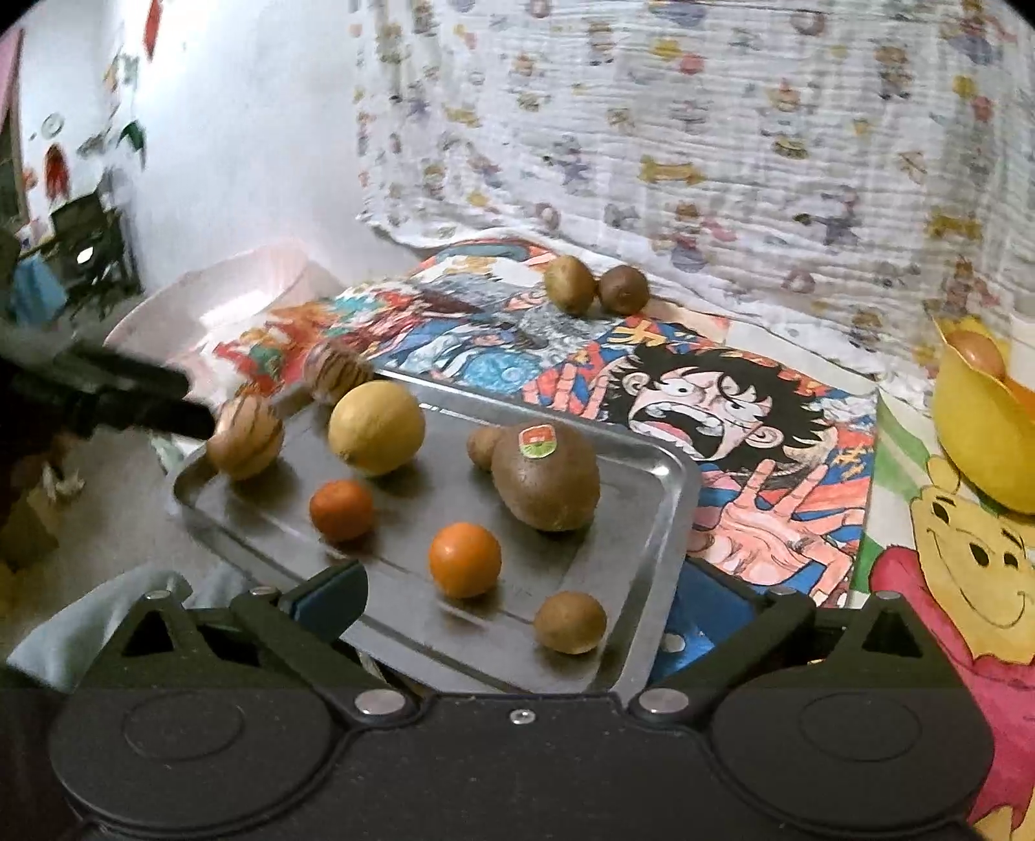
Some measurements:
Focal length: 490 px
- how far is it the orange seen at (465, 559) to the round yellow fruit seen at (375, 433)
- approx. 0.10 m
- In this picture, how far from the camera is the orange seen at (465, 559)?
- approx. 0.21 m
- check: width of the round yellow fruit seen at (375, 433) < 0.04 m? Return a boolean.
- false
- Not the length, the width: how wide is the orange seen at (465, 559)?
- approx. 0.03 m
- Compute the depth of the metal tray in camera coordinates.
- approx. 0.20 m
